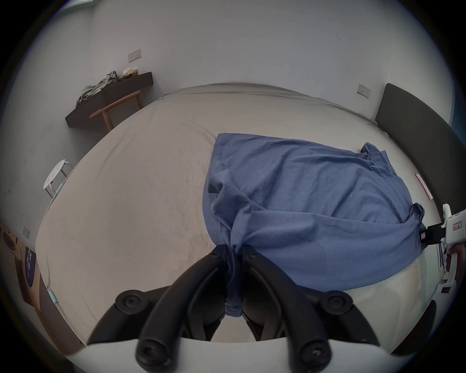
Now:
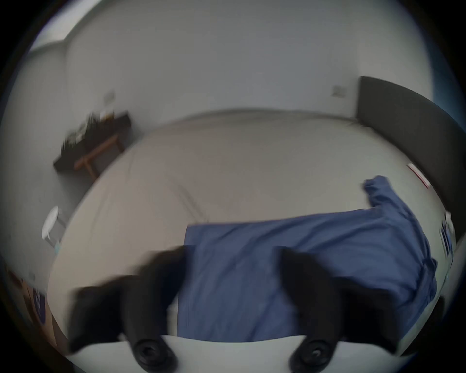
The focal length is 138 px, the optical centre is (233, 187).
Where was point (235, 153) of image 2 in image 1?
[261, 114]
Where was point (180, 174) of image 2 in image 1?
[206, 121]
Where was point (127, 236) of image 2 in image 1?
[145, 164]
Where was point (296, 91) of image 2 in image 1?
[322, 80]
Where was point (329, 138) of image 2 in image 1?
[347, 125]
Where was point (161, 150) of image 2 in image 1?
[186, 104]
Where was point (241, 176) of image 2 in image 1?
[266, 130]
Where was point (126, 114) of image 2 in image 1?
[150, 72]
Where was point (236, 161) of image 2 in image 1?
[262, 120]
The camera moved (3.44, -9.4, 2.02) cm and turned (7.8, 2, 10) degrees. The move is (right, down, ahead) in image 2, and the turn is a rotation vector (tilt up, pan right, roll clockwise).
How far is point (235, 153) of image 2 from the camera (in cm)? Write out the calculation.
Same point in image 1: (261, 114)
Lens distortion: too large to triangulate
Depth ≈ 46.3 cm
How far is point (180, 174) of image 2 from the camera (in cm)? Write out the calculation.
Same point in image 1: (206, 121)
Lens distortion: too large to triangulate
Depth ≈ 39.8 cm
